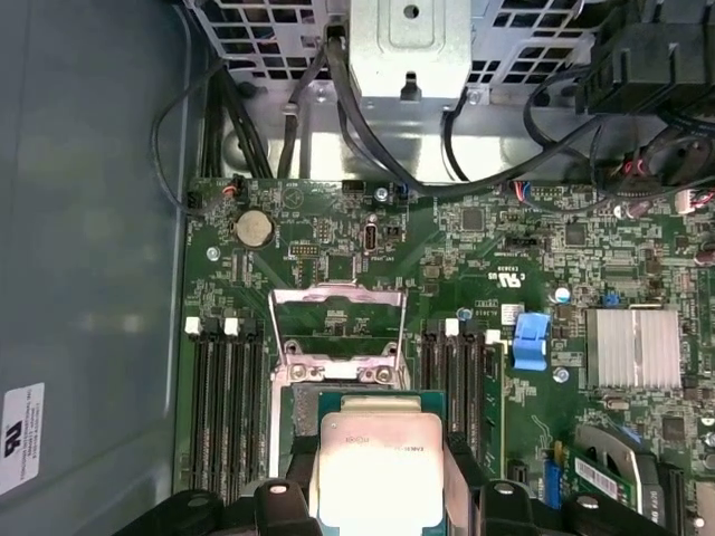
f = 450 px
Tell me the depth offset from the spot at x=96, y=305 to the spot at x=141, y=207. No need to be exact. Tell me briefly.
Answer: Something like 0.03 meters.
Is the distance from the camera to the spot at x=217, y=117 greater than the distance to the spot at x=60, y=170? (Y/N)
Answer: Y
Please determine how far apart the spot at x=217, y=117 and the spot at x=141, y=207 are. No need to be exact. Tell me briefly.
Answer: ~0.10 meters
